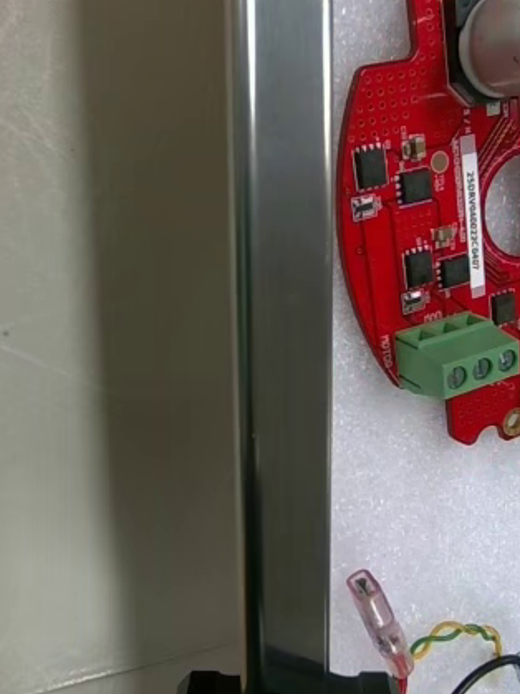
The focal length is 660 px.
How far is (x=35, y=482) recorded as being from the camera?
0.363ft

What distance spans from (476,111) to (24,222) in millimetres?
90

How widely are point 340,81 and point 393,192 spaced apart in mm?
23

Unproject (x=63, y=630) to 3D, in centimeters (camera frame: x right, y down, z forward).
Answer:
(-3.5, 5.1, 11.6)

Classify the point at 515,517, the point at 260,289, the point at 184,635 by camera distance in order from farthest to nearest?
the point at 515,517, the point at 184,635, the point at 260,289

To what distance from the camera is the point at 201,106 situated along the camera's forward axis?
0.369 feet

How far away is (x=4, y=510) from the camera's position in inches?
4.30

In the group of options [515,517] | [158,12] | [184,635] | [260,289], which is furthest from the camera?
[515,517]

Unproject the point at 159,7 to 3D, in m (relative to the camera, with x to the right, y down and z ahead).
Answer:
(-0.016, -0.054, 0.107)

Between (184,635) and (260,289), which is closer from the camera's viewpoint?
(260,289)

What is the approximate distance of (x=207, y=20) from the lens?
0.110 meters

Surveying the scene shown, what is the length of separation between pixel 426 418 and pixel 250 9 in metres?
0.101

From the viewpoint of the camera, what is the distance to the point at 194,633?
13.0 centimetres

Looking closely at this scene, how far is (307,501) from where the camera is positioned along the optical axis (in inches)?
3.25

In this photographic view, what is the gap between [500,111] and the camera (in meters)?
0.133

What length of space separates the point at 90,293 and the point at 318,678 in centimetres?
6.9

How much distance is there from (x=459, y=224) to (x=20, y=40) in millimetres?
87

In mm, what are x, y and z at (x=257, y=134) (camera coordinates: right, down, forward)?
(0, -23, 74)

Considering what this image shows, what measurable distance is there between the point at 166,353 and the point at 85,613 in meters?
0.049

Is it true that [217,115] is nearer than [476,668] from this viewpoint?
Yes

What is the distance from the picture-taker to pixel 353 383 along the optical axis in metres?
0.137

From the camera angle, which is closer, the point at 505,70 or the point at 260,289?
the point at 260,289

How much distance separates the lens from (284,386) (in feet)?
0.260
